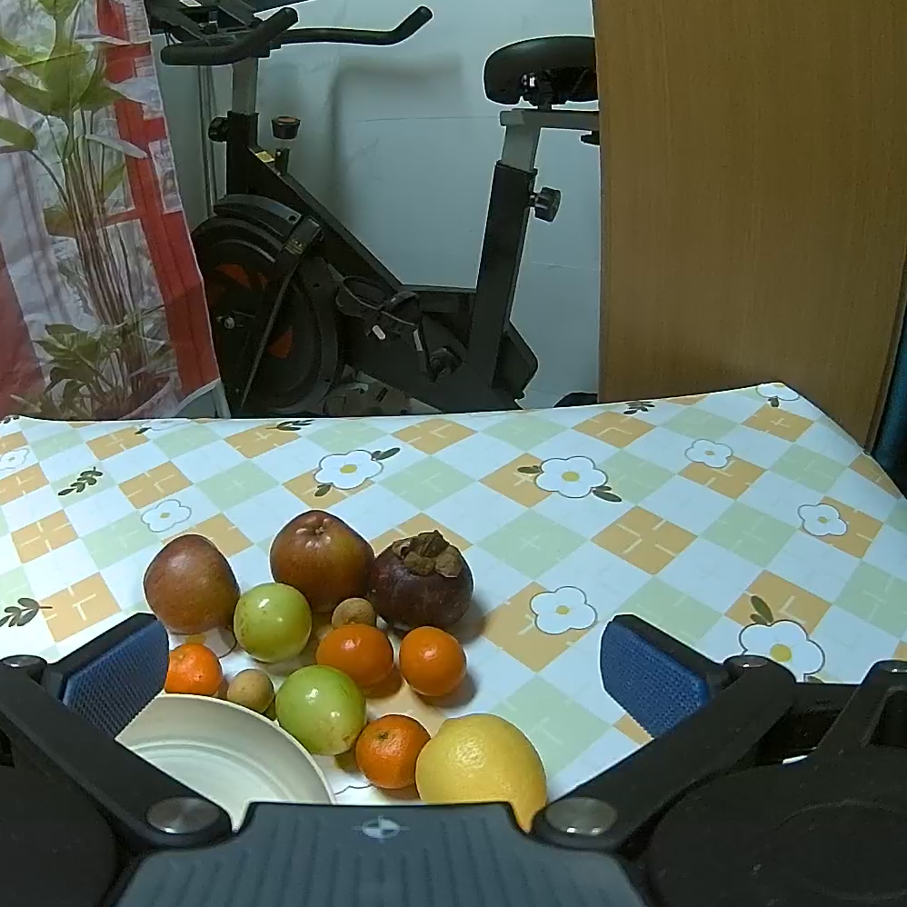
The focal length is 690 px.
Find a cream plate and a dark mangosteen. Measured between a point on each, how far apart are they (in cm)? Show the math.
Cream plate: pixel (227, 757), depth: about 32.3 cm
Dark mangosteen: pixel (420, 580), depth: about 36.7 cm
Difference across the image: about 13.4 cm
Depth difference = 36.7 - 32.3 = 4.4 cm
Distance = sqrt(difference across the image^2 + depth difference^2) = sqrt(13.4^2 + 4.4^2) = 14.1 cm
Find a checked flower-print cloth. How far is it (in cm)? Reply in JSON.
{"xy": [641, 528], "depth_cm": 45.3}
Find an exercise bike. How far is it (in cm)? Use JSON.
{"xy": [350, 292], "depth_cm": 119.3}
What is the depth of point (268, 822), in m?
0.057
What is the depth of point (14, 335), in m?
0.964
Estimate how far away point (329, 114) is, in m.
1.304
